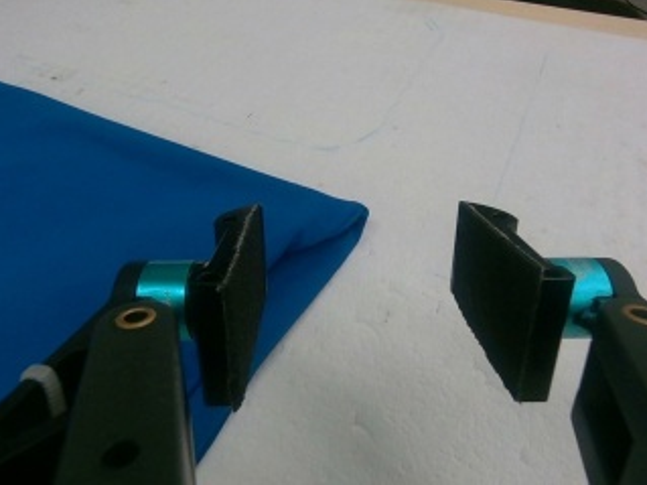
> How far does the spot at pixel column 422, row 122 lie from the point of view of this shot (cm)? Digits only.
25.3
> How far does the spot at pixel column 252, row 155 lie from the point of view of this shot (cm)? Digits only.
24.0
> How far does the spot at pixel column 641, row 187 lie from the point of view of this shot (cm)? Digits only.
21.4
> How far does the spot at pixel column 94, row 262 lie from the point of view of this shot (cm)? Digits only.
19.2
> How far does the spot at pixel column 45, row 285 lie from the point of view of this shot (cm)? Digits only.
18.6
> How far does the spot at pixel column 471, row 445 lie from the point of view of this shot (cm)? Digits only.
14.3
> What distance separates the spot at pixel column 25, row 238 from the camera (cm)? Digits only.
20.4
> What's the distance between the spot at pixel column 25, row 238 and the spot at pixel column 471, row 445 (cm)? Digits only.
20.9
